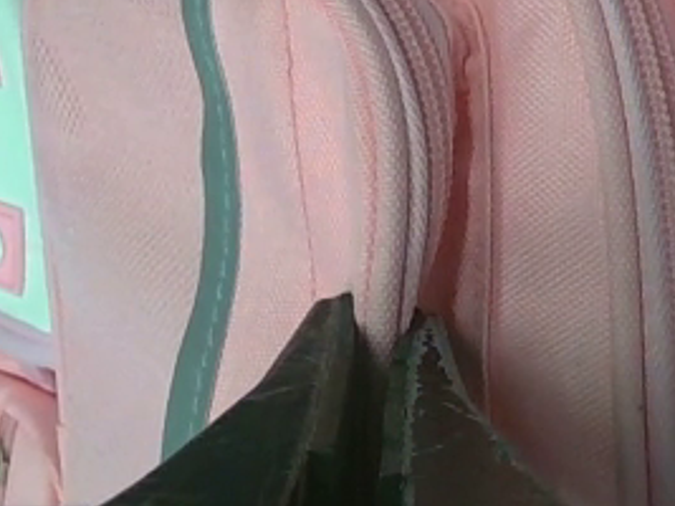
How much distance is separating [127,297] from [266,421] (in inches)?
4.06

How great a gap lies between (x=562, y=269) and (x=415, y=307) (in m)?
0.022

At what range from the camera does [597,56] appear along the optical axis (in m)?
0.128

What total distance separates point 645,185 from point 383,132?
3.6 cm

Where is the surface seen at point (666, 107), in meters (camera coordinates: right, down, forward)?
(0.044, -0.019, 0.127)

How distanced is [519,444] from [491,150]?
4.1cm

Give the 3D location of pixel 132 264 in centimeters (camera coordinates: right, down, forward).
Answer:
(-3.9, 0.2, 19.5)

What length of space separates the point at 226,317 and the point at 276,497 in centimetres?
9.2

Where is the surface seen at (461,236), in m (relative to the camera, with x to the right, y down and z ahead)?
(0.018, -0.002, 0.141)

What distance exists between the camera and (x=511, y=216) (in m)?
0.135

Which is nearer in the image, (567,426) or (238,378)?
(567,426)

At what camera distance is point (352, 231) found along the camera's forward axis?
143 mm

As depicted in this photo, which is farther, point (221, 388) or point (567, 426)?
point (221, 388)

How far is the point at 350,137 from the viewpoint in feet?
0.463

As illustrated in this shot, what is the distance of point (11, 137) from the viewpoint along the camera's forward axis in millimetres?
257

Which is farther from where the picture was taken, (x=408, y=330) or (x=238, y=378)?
(x=238, y=378)

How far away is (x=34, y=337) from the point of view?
27.5 cm

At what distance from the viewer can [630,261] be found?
0.411ft

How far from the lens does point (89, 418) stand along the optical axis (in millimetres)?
218

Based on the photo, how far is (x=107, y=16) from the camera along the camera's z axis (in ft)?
0.619

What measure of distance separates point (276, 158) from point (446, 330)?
38 mm
